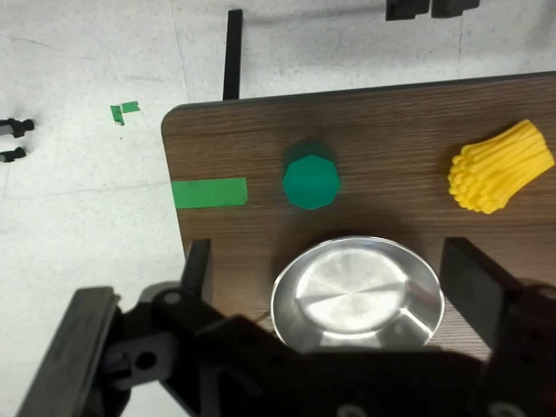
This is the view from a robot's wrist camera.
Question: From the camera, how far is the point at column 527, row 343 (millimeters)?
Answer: Roughly 92 millimeters.

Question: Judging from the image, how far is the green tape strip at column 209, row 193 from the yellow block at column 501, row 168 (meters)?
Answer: Roughly 0.21 meters.

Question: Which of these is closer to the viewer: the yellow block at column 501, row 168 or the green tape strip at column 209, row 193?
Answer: The yellow block.

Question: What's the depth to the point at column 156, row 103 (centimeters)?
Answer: Roughly 101 centimeters.

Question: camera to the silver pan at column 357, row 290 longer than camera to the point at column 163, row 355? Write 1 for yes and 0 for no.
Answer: 1

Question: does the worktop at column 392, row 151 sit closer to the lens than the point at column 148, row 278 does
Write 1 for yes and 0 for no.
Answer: 1

